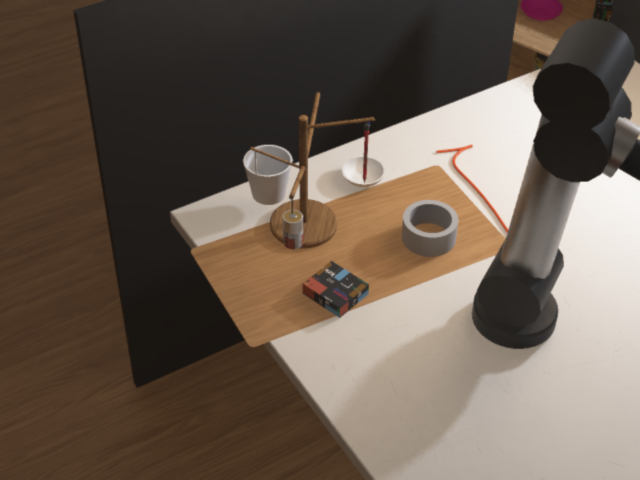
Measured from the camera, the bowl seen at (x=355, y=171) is 7 ft away.
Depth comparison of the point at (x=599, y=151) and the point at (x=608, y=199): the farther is the point at (x=608, y=199).
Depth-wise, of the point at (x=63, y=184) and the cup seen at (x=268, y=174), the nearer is the cup seen at (x=268, y=174).
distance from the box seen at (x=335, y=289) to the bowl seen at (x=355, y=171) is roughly 1 ft
